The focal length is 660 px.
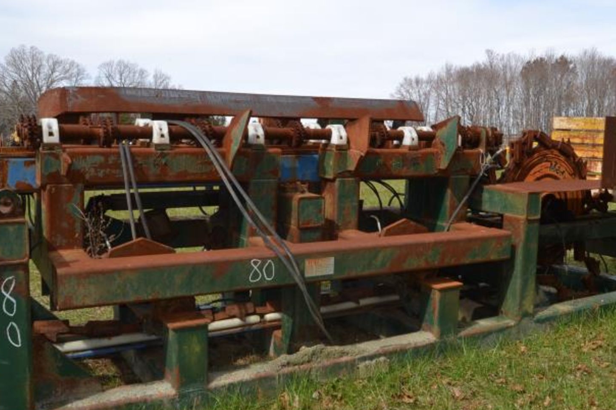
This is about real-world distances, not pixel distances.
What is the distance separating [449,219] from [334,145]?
1.08 m

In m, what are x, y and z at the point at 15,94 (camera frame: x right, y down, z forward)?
(-22.70, -8.57, 51.11)

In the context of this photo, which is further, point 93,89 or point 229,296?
point 229,296

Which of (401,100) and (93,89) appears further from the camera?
(401,100)

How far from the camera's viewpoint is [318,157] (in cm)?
415

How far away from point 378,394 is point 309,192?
1383 mm

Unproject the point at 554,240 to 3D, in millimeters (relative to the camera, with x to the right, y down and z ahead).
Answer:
(1882, 270, 5035)

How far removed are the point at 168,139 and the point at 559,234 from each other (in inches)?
122

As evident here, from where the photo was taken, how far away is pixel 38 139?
10.8 ft

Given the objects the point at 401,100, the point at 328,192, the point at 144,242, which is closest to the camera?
the point at 144,242

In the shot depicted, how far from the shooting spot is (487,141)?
467 cm

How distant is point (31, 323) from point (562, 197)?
13.2 ft

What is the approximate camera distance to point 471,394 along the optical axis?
3.72m

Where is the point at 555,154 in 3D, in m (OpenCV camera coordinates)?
(2.03, -0.41, 5.39)

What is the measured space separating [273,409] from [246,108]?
6.23 feet

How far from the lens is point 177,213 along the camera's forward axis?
11560mm

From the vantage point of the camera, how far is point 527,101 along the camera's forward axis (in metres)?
43.8

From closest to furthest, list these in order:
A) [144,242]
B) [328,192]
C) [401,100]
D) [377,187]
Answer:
[144,242]
[328,192]
[401,100]
[377,187]

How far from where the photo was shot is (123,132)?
348cm

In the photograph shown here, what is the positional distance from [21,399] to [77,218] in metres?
0.91

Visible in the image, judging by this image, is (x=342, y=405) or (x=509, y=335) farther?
(x=509, y=335)

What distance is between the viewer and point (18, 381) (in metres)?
2.88

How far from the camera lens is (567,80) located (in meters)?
44.2
